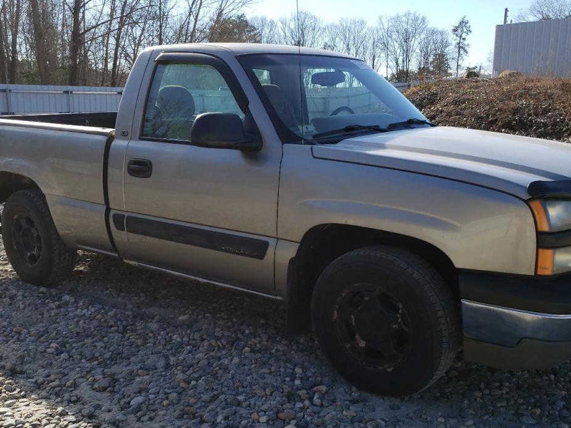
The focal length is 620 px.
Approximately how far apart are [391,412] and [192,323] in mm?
1731

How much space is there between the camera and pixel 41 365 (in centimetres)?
383

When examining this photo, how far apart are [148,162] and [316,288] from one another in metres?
1.49

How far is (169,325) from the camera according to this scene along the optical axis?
4.39 m

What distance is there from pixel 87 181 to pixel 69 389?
1.61m

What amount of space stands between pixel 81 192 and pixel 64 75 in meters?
23.8

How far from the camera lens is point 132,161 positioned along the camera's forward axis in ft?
13.8

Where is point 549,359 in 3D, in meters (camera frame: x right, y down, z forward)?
(1.24, 0.69, 2.87)

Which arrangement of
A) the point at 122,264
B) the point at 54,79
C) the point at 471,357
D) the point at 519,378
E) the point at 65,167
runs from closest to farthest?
1. the point at 471,357
2. the point at 519,378
3. the point at 65,167
4. the point at 122,264
5. the point at 54,79

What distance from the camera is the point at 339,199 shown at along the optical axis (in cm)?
330

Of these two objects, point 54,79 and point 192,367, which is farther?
point 54,79

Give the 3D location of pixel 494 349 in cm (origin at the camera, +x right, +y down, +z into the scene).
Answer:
(100, 65, 293)

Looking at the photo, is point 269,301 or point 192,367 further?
point 269,301

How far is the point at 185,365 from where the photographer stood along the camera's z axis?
380cm

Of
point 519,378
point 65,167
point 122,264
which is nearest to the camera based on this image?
point 519,378

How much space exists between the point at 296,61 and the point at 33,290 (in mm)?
2931

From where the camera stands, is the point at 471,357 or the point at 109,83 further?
the point at 109,83

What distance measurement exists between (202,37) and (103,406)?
22607mm

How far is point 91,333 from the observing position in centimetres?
430

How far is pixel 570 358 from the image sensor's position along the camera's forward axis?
2.95 m

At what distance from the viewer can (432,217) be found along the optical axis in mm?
2996

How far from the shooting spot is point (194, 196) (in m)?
3.91

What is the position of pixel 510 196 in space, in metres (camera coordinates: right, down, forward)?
(1.03, -0.08, 2.81)
